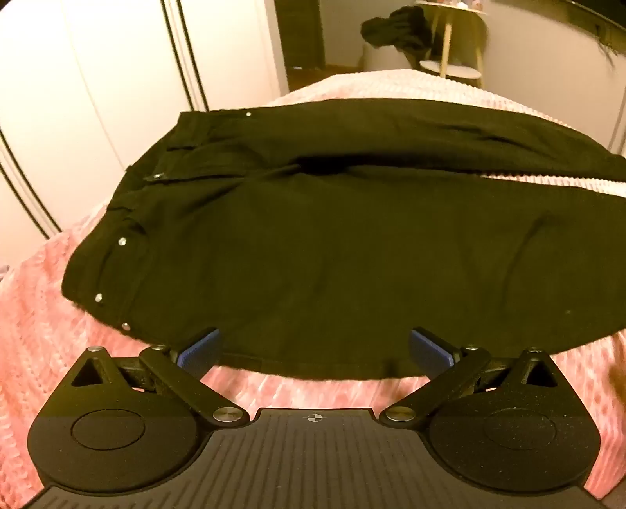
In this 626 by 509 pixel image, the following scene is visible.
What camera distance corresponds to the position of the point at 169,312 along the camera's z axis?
21.7 cm

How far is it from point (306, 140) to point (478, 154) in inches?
8.28

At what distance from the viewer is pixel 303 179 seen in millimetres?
307

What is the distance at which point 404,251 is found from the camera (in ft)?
0.763

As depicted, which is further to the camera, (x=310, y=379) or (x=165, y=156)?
(x=165, y=156)

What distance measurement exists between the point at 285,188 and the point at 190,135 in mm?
247

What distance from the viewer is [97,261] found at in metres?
0.239

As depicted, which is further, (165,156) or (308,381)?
(165,156)

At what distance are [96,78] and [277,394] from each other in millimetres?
1210

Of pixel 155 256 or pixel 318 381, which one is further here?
pixel 155 256

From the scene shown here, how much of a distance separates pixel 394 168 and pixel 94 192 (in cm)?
119.8

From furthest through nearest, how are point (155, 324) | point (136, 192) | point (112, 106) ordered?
point (112, 106) → point (136, 192) → point (155, 324)

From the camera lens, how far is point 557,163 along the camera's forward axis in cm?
29.4

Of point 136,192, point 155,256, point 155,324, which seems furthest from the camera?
point 136,192

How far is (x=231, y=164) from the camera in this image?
0.338 meters

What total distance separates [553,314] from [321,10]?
2.753m

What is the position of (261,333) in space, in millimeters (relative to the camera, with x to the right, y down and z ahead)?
(-38, 52, 201)

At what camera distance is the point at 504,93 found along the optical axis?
1.380m

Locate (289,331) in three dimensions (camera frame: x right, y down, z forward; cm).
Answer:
(-1.8, 4.9, 20.0)

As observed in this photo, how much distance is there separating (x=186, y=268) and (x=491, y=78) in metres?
2.044

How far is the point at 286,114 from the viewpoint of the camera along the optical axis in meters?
0.416

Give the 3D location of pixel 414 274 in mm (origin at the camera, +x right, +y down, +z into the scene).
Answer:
(76, 11, 217)

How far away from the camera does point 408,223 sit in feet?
0.827
